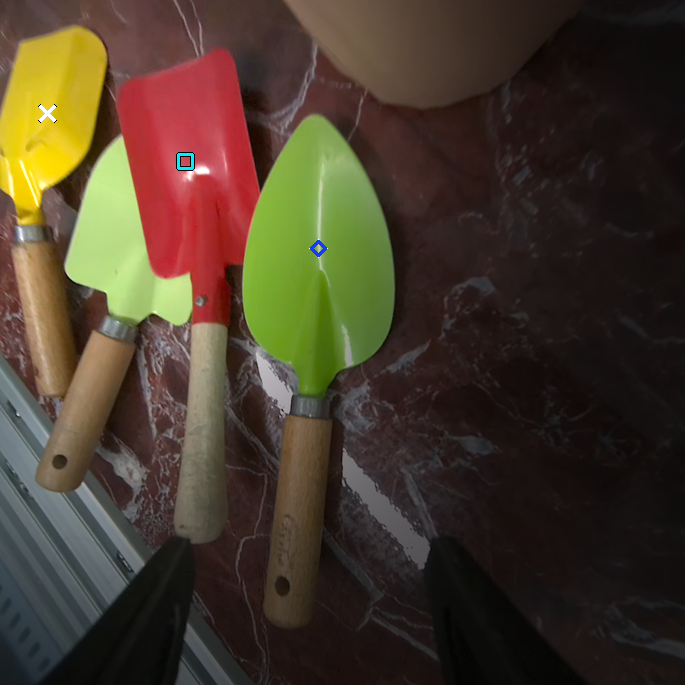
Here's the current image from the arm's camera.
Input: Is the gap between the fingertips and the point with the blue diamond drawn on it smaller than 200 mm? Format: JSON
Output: {"estimate": true}
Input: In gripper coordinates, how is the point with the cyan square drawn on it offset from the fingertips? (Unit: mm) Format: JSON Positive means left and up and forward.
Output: {"left_mm": 64, "up_mm": 75, "forward_mm": 147}
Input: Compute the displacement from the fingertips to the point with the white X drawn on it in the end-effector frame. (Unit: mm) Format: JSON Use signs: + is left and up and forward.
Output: {"left_mm": 138, "up_mm": 96, "forward_mm": 164}
